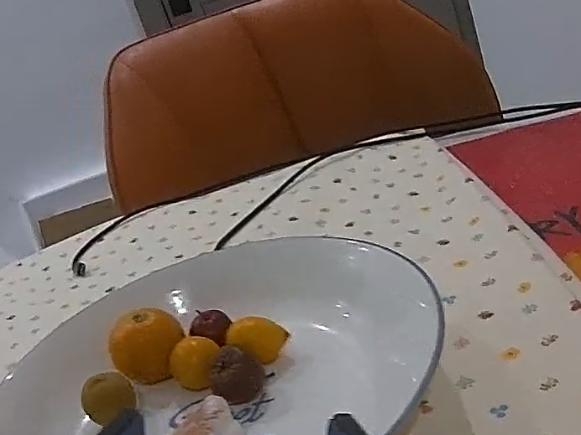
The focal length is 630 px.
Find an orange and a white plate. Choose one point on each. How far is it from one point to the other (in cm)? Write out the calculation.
Orange: pixel (141, 340), depth ≈ 30.3 cm
White plate: pixel (361, 313), depth ≈ 28.2 cm
Gap in the image plane ≈ 10.4 cm
Depth gap = 30.3 - 28.2 = 2.1 cm
Total distance = sqrt(gap in the image plane^2 + depth gap^2) = sqrt(10.4^2 + 2.1^2) = 10.6 cm
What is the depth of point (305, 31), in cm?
72.6
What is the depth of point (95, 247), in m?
0.56
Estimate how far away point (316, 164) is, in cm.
54.1
